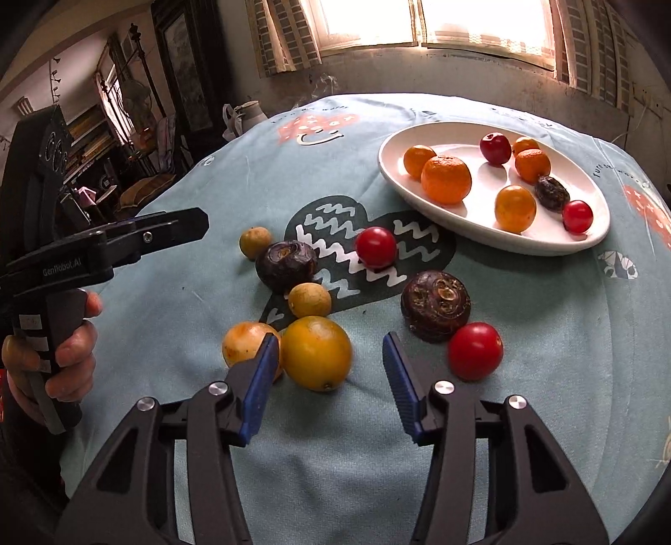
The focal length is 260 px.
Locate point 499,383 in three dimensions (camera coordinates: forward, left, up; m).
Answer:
(0.109, -0.091, -0.060)

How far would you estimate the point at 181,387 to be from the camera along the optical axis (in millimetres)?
147

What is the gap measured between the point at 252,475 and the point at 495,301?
0.181 m

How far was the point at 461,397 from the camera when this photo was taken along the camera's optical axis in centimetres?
6.7

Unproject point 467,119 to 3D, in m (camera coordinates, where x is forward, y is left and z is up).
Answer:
(0.331, -0.226, 0.257)

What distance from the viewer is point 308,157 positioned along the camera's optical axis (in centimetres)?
32.0

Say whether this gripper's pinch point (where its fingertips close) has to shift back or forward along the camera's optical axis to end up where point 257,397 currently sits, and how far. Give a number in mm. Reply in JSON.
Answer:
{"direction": "back", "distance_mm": 49}

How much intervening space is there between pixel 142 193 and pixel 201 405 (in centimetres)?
196.2

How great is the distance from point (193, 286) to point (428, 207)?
207 mm

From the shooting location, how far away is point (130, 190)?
4.834 ft

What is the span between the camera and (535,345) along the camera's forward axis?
11.3 cm

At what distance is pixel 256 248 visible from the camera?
0.210 meters

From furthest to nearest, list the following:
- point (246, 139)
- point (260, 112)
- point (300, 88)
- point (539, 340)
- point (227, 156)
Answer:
point (300, 88), point (260, 112), point (246, 139), point (227, 156), point (539, 340)

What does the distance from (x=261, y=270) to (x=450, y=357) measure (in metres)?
0.137

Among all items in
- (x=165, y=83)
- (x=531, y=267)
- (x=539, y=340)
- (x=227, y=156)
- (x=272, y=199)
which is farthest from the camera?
(x=165, y=83)

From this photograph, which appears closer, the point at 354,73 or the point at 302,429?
the point at 302,429

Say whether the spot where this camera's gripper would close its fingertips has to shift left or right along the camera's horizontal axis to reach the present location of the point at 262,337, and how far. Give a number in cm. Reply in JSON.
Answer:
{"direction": "left", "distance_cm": 3.9}

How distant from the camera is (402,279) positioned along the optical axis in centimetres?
17.2

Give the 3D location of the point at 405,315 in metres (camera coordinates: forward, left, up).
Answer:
(0.140, -0.041, -0.023)

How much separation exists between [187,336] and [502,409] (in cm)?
20.4

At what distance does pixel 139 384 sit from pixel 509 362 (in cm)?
26.3

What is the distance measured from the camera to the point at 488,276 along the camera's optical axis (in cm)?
15.8

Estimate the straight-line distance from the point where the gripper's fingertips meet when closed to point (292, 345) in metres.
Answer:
0.022

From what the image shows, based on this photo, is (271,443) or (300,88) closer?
(271,443)

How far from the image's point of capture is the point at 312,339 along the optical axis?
0.122 metres

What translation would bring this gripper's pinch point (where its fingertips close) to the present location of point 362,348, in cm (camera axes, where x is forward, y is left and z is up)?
(1.9, -1.7, -0.8)

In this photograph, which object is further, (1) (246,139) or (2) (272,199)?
(1) (246,139)
